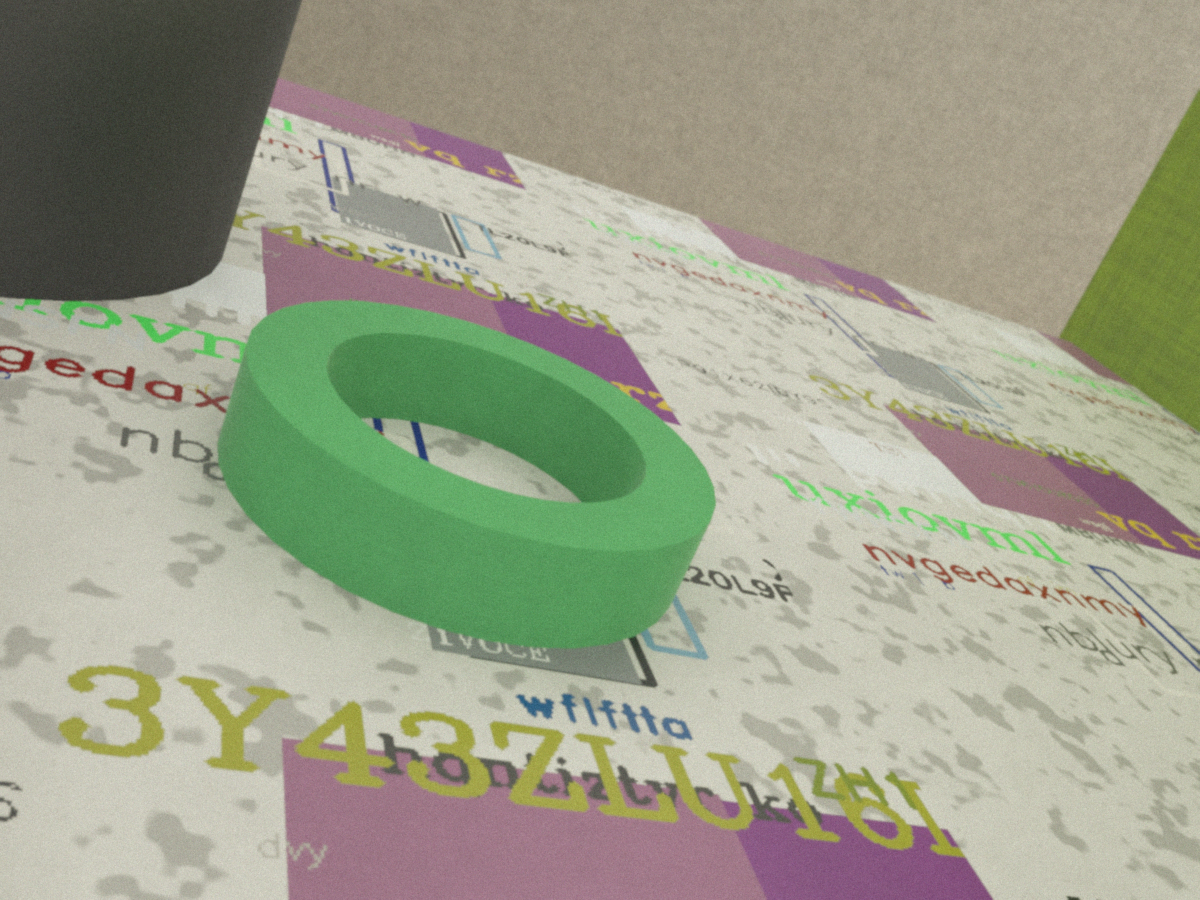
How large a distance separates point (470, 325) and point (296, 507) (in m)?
0.101

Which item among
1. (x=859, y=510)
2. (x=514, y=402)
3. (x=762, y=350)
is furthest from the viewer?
(x=762, y=350)

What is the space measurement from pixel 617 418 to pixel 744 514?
0.060 metres

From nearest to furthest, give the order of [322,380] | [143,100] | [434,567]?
[434,567] < [322,380] < [143,100]

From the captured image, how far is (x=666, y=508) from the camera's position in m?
0.270

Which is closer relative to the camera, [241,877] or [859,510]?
[241,877]

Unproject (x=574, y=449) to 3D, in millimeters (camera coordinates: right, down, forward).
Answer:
(-7, 0, 316)

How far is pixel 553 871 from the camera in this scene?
0.631 ft

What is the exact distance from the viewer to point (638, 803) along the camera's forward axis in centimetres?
21.5

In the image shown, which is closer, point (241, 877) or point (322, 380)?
point (241, 877)

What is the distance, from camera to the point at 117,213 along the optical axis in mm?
302

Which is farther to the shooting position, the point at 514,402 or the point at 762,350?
the point at 762,350

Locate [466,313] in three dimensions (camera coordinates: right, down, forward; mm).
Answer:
(-44, -45, 411)

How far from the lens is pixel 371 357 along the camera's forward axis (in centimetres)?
30.0

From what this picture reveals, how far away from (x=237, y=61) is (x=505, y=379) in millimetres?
104

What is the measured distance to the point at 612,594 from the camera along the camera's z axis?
25.0cm

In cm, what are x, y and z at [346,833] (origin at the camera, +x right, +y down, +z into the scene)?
(-3.7, 5.7, 18.3)

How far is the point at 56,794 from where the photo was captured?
0.555ft

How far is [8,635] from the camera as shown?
19.3 cm

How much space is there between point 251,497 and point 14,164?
0.101 m

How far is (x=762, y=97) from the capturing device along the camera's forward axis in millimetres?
2987

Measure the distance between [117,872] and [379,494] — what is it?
87 millimetres
